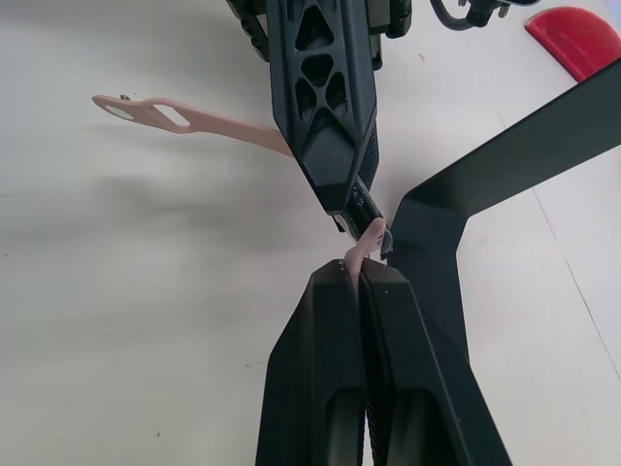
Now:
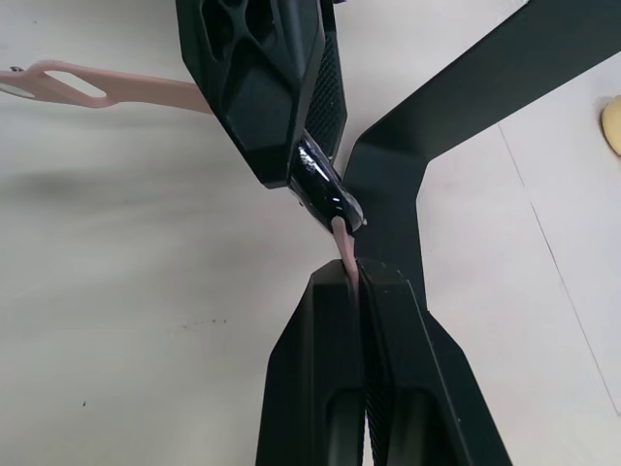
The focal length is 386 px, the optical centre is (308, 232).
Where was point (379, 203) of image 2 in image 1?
[423, 255]
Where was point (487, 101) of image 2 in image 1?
[529, 165]
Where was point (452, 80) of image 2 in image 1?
[497, 146]
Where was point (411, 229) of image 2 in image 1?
[453, 281]
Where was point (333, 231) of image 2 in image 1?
moved
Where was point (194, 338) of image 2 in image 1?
[254, 376]
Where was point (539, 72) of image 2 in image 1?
[580, 142]
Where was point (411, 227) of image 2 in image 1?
[453, 280]
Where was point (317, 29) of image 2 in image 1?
moved
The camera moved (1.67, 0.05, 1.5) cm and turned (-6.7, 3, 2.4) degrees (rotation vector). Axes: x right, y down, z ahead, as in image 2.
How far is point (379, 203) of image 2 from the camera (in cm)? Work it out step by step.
Same point in image 1: (423, 255)
Lens distortion: small
Corrected for the turn = (423, 255) rotated by (6.7, -3, -2.4) degrees = (401, 205)
Disparity in x = 401 − 379 = 22 px
Pixels from centre = 401 − 308 = 93 px
Depth = (focal length × move right − pixels from centre × move ahead) / disparity = (386 × 1.67 − 93 × 1.5) / 22 = (644.62 − 139.5) / 22 = 505.12 / 22 = 23.0 cm
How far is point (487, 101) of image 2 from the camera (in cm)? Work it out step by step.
Same point in image 1: (529, 165)
Lens distortion: small
Corrected for the turn = (529, 165) rotated by (6.7, -3, -2.4) degrees = (505, 111)
Disparity in x = 505 − 487 = 18 px
Pixels from centre = 505 − 308 = 197 px
Depth = (focal length × move right − pixels from centre × move ahead) / disparity = (386 × 1.67 − 197 × 1.5) / 18 = (644.62 − 295.5) / 18 = 349.12 / 18 = 19.4 cm
